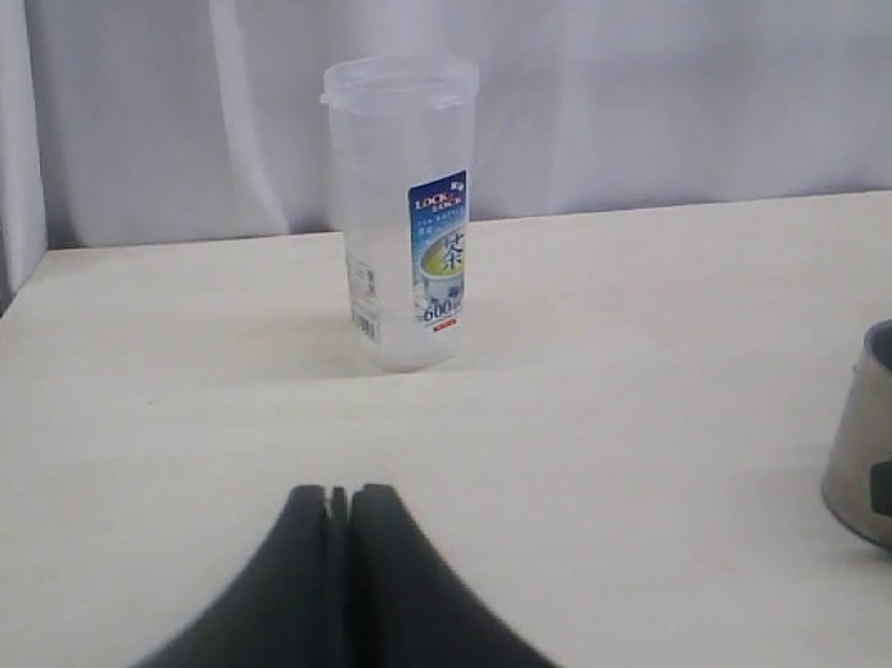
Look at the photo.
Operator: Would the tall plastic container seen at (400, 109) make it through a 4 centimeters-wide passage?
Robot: no
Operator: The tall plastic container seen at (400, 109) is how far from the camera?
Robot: around 40.8 centimeters
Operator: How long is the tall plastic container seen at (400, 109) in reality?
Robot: around 17.9 centimeters
